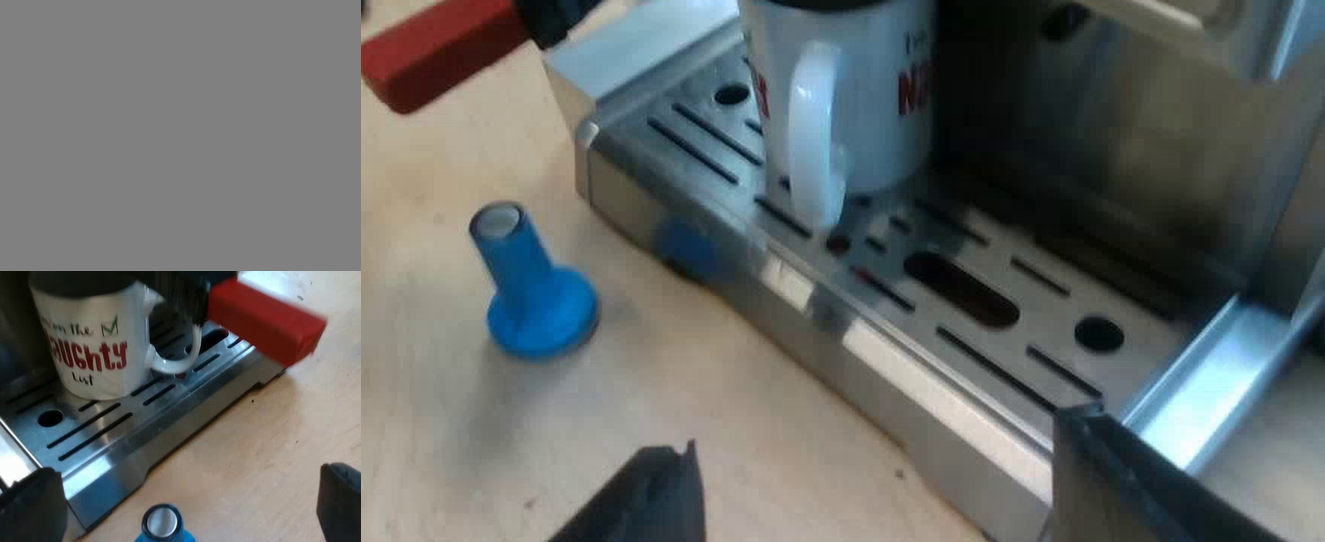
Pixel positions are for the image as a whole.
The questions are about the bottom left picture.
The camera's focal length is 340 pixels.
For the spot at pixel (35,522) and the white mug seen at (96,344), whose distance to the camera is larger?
It would be the white mug seen at (96,344).
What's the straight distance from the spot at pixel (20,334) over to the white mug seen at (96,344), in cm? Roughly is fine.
Around 8 cm, point to point.
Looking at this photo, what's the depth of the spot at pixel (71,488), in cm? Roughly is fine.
It's roughly 23 cm from the lens.
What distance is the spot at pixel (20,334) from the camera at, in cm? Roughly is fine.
That's 28 cm.
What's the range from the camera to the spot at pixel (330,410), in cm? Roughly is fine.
Maybe 36 cm.
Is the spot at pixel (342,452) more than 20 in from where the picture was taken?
Nope.
